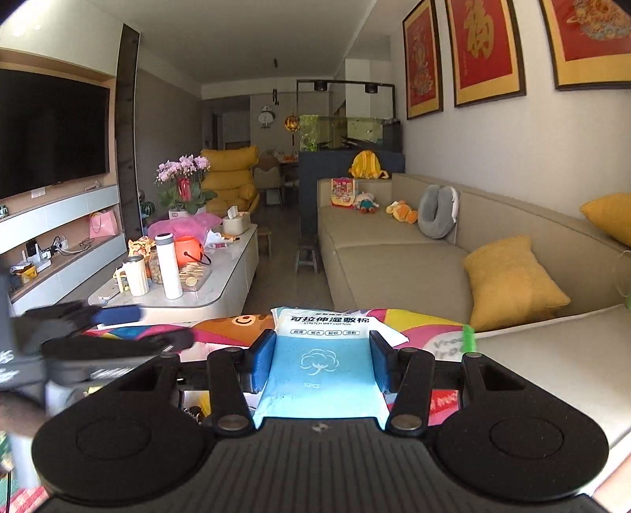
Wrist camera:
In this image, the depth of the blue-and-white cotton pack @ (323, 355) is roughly 0.12 m.
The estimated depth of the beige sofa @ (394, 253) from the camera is 1.24 m.
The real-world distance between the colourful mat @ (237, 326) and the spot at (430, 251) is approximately 0.96 m.
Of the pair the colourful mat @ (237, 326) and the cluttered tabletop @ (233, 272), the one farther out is the cluttered tabletop.
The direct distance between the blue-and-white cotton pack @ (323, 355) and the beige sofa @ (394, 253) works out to 1.18 m.
